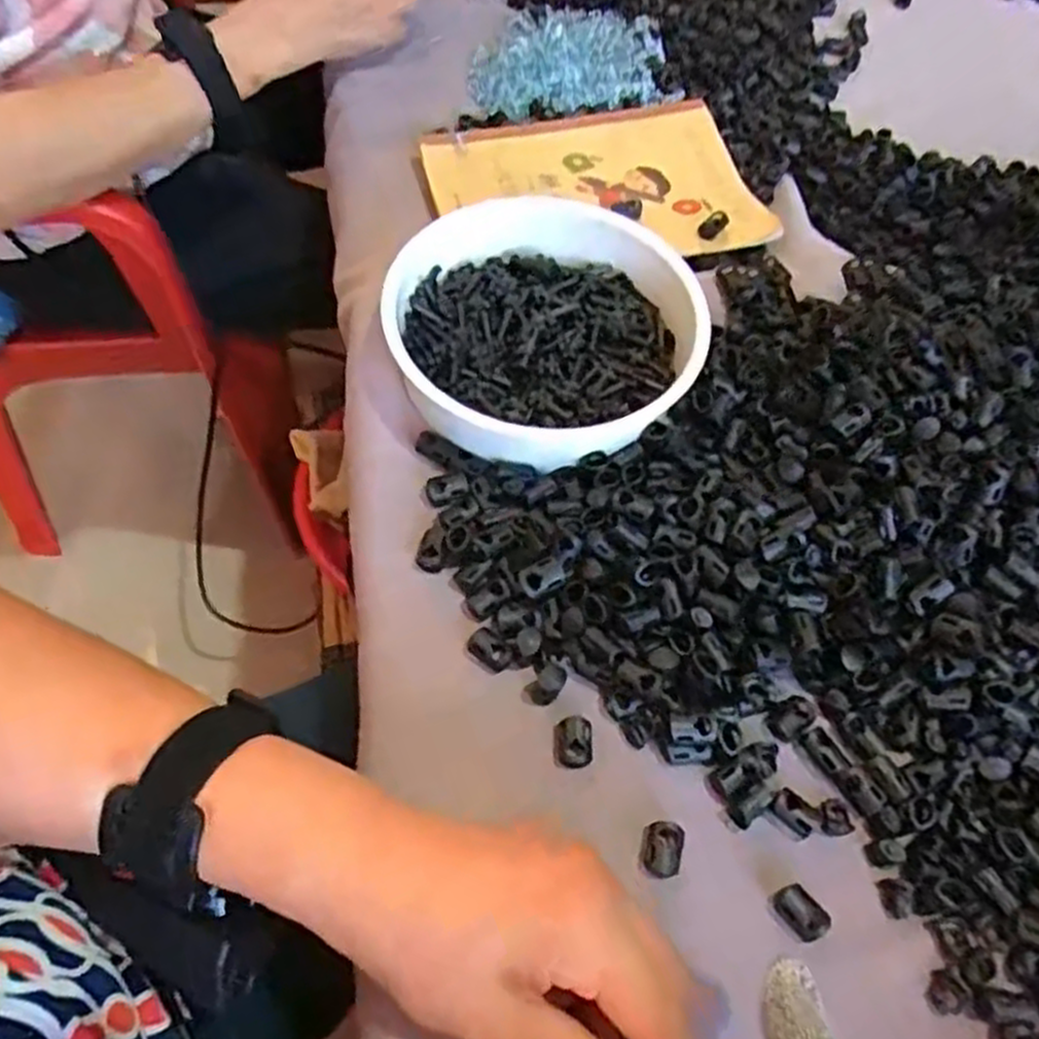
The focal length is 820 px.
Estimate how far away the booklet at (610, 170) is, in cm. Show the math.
Endpoints: (436, 214), (739, 172)
Real size ≈ 20.3 cm
Apparent size = √((739 - 436)² + (214 - 172)²) = 306 px
Depth = focal length · real size / apparent size = 820 · 20.3 / 306 = 54.4 cm
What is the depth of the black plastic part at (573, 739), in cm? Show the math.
Endpoints: (573, 715), (573, 769)
Real size ≈ 2.3 cm
Apparent size = 769 - 715 = 54 px
Depth = focal length · real size / apparent size = 820 · 2.3 / 54 = 34.9 cm
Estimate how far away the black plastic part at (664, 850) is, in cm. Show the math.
Endpoints: (662, 820), (662, 879)
Real size ≈ 2.3 cm
Apparent size = 879 - 820 = 59 px
Depth = focal length · real size / apparent size = 820 · 2.3 / 59 = 32.0 cm
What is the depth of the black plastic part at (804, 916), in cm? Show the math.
Endpoints: (777, 890), (824, 935)
Real size ≈ 2.5 cm
Apparent size = √((824 - 777)² + (935 - 890)²) = 65 px
Depth = focal length · real size / apparent size = 820 · 2.5 / 65 = 31.5 cm
